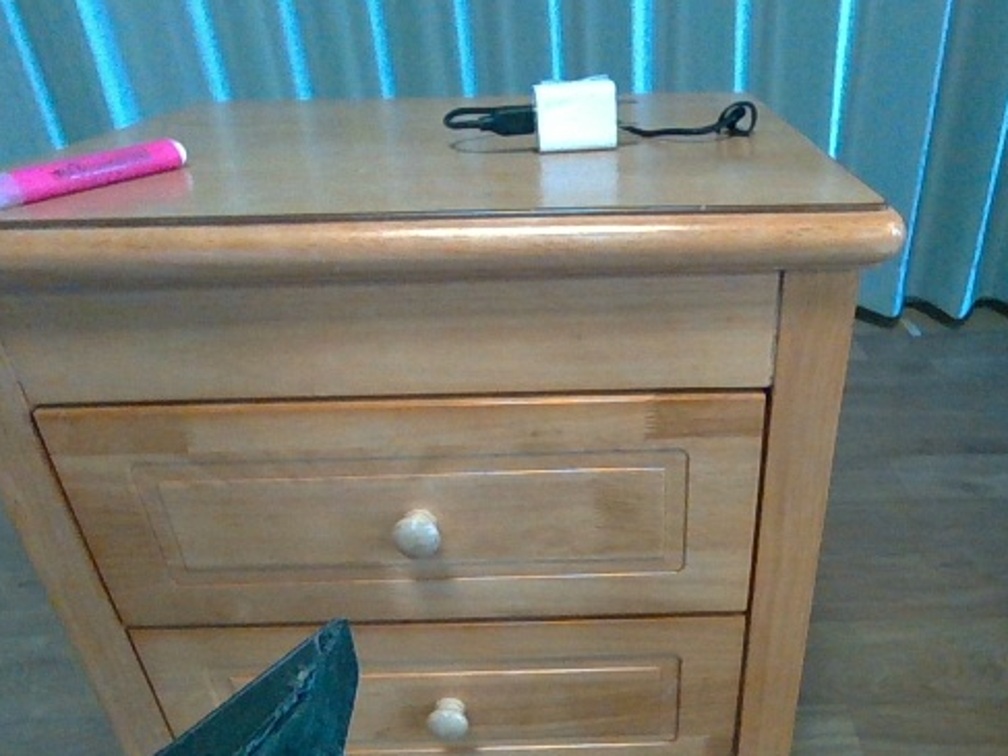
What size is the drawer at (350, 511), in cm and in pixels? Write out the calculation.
Real span: about 36.7 cm
Opposite edges: (77, 517), (754, 503)
Span in pixels = sqrt((754 - 77)^2 + (517 - 503)^2) = 677 px
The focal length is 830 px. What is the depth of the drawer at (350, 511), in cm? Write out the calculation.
Distance = focal length * real span / span in pixels = 830 * 36.7 / 677 = 45.0 cm
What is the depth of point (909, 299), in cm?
154.3
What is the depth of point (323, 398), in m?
0.41
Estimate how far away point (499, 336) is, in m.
0.40
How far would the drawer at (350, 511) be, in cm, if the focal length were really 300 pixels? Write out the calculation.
Distance = focal length * real span / span in pixels = 300 * 36.7 / 677 = 16.3 cm
